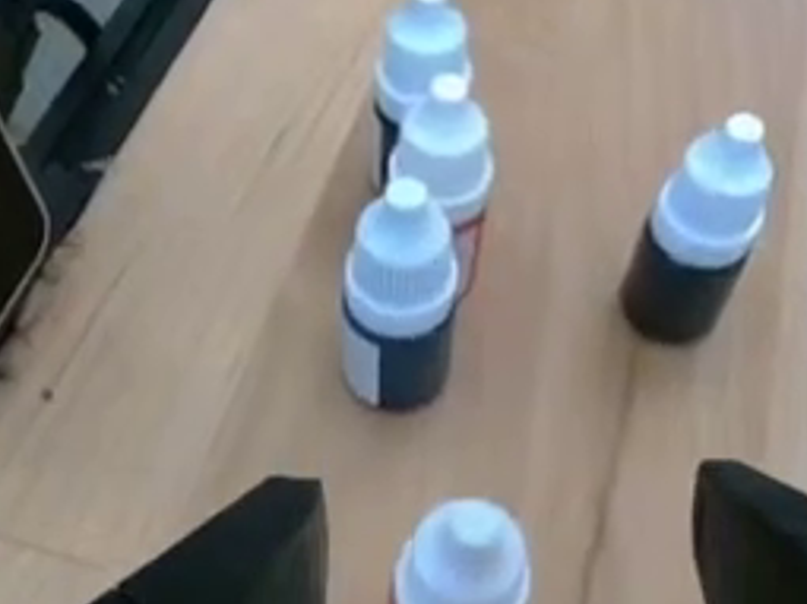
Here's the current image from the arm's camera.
If you cropped rows off the bottom of the photo one at a time, which of the orange-bodied vial @ (463, 561) or the small white-capped food colouring bottle @ (400, 273) would disappear first?

The orange-bodied vial.

If the gripper ignored the item closer to the image's bottom edge, which of the dark-labelled vial @ (697, 241) or the orange-bodied vial @ (463, 561) would it pick?

The dark-labelled vial.

Would pulling the dark-labelled vial @ (697, 241) toward the orange-bodied vial @ (463, 561) mean dragging it to the right in the image?

No.

If this image were shown on a transparent display and viewed from its back, is the dark-labelled vial @ (697, 241) to the right or left of the small white-capped food colouring bottle @ (400, 273)?

Left.

